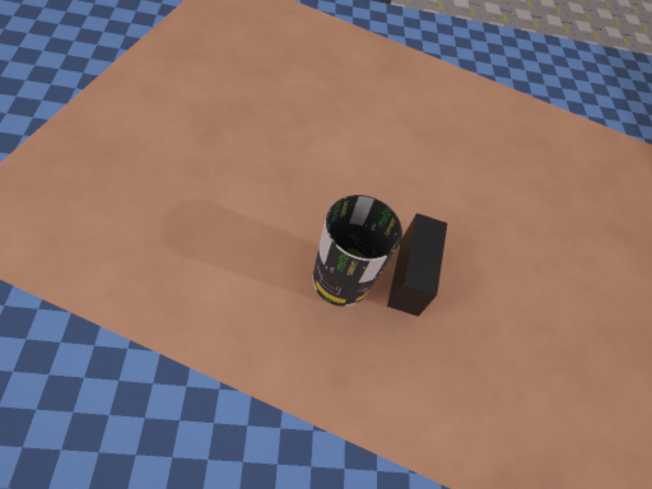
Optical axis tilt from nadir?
roughly 33 degrees
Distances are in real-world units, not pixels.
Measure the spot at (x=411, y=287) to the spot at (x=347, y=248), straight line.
roughly 0.062 m
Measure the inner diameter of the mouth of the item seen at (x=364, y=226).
roughly 0.046 m
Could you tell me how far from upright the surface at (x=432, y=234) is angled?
roughly 90 degrees
